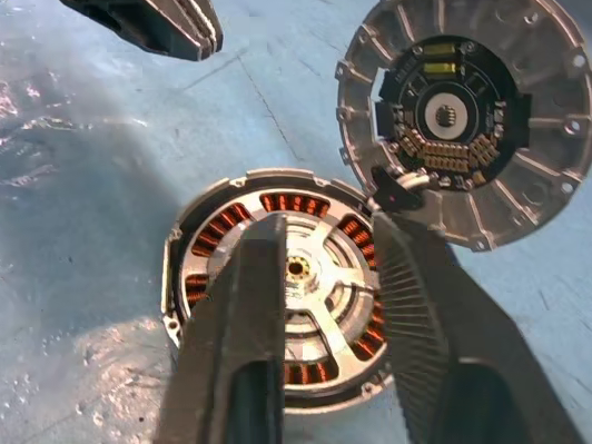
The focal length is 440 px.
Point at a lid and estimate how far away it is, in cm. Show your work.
Location: (483, 99)
Endpoints: (356, 32), (588, 170)
Span in the image = sqrt((588 - 356)**2 + (170 - 32)**2) = 270 px
Actual span ~ 8.5 cm
Depth = focal length * actual span / span in the image = 440 * 8.5 / 270 = 13.9 cm
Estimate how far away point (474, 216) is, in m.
0.15
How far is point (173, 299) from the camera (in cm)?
14.9
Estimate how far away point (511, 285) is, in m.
0.21
